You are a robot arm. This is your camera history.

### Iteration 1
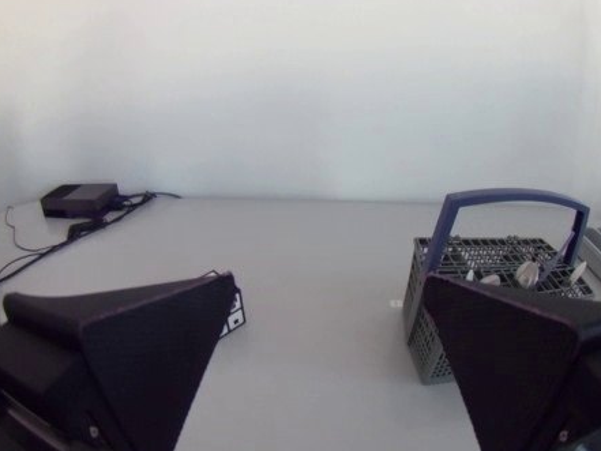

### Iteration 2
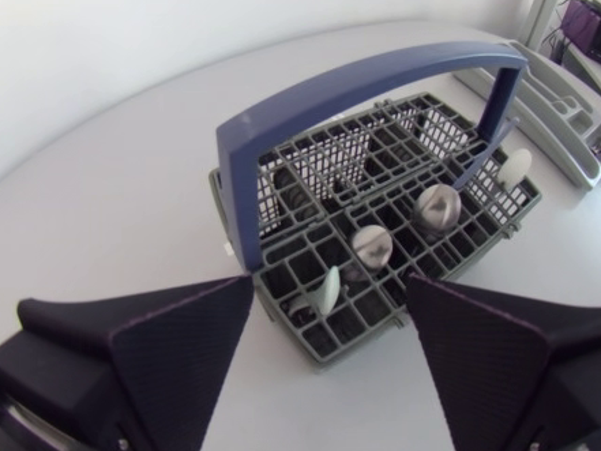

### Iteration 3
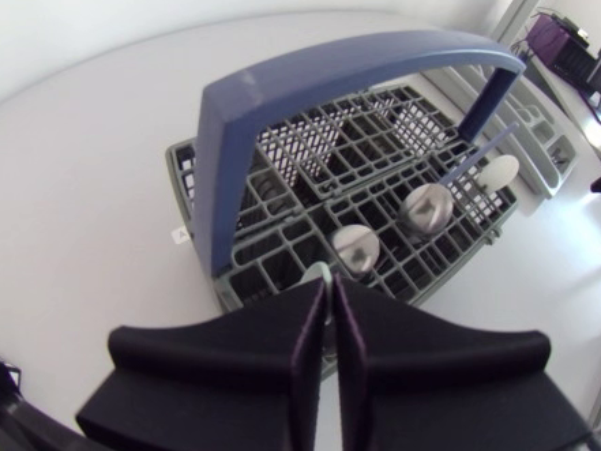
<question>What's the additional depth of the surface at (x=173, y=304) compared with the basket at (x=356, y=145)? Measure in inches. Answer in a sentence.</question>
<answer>The surface at (x=173, y=304) is farther by 1.7 inches.</answer>
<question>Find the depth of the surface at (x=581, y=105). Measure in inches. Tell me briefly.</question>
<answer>Around 31.0 inches.</answer>
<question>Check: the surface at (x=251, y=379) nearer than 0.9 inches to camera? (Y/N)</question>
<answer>N</answer>
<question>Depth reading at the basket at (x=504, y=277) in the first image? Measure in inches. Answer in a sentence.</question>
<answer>It's about 11.4 inches away.</answer>
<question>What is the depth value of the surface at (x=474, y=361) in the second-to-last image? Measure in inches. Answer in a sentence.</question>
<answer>It's about 2.4 inches away.</answer>
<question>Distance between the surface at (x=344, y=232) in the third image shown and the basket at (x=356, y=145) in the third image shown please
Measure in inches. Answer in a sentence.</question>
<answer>My estimate is 2.8 inches.</answer>
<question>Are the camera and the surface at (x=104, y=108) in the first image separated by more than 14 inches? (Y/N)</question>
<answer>Y</answer>
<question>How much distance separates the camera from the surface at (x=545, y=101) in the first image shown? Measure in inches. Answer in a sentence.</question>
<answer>The surface at (x=545, y=101) in the first image shown sits about 24.0 inches away.</answer>
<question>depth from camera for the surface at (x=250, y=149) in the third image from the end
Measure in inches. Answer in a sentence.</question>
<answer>It's roughly 29.1 inches from the lens.</answer>
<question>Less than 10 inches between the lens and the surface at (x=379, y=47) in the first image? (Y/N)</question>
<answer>N</answer>
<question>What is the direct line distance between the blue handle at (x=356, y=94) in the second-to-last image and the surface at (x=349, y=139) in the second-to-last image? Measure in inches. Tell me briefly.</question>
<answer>~4.8 inches</answer>
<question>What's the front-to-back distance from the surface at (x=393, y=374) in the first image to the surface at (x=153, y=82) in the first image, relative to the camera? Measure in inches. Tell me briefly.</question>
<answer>Looks like 13.3 inches.</answer>
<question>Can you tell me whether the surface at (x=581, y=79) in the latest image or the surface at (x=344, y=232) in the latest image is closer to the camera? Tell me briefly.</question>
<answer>The surface at (x=344, y=232) in the latest image.</answer>
